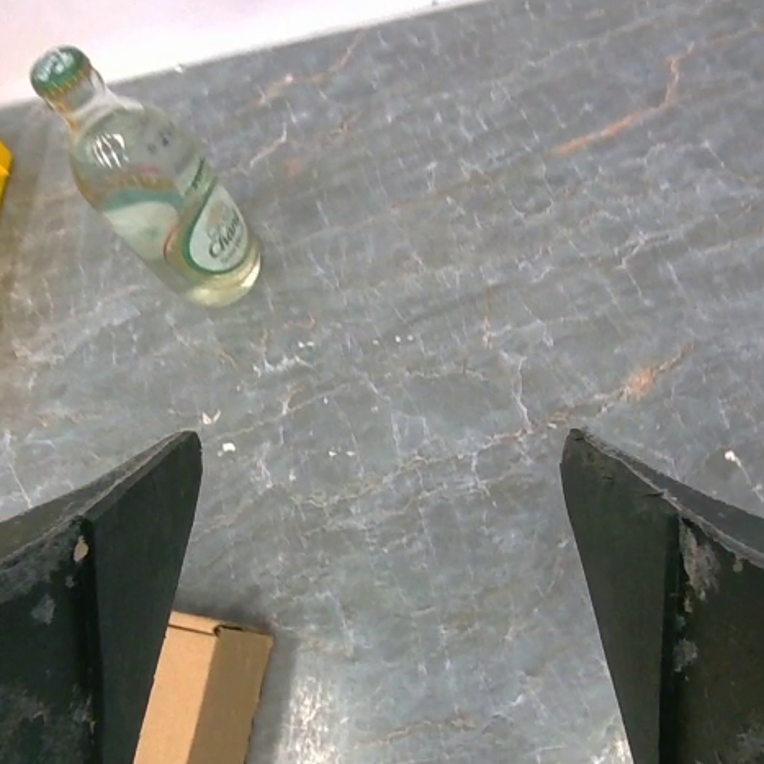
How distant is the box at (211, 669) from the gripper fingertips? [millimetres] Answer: About 176 mm.
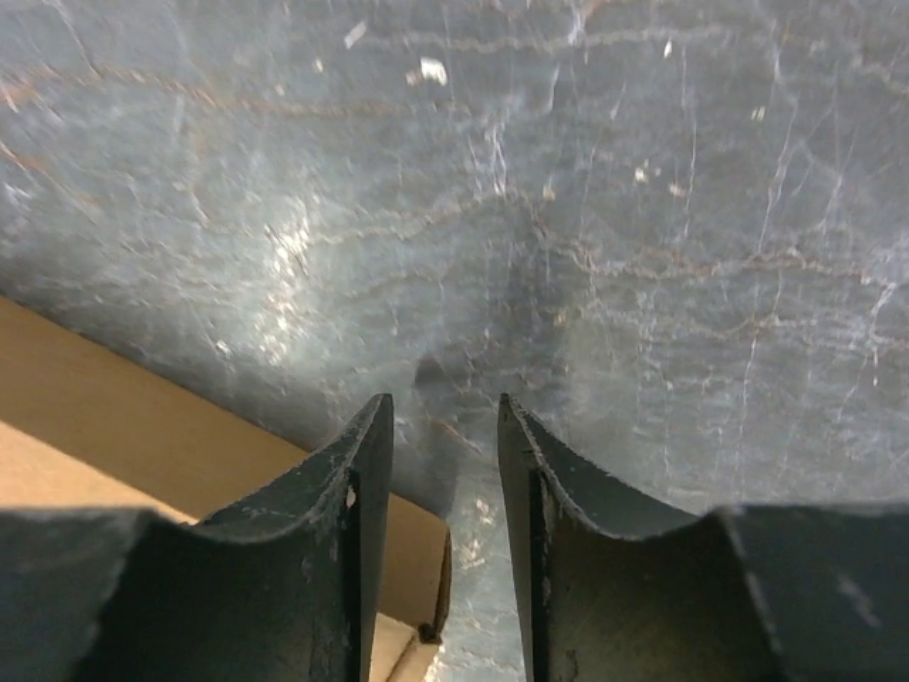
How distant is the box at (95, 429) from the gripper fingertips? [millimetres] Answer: About 87 mm.
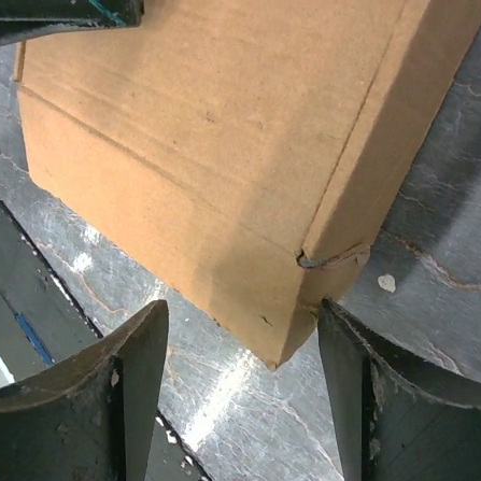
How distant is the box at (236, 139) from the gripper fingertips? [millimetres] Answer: About 59 mm.
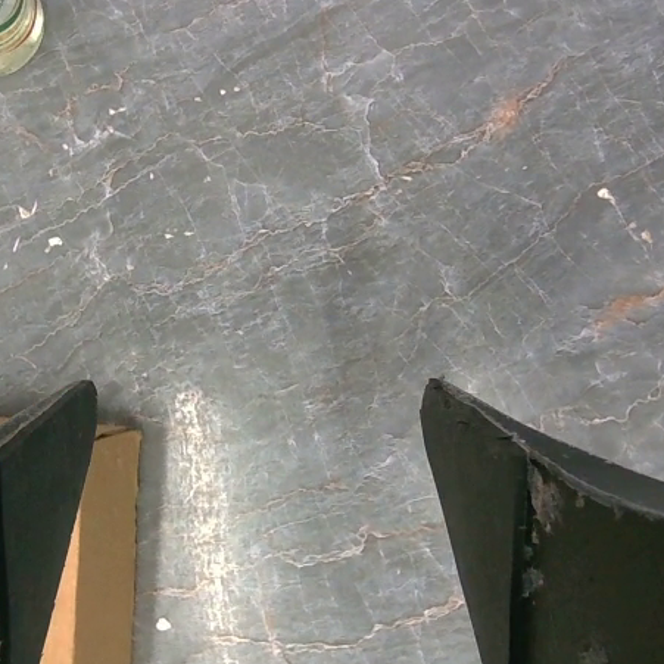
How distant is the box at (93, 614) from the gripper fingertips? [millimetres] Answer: About 163 mm.
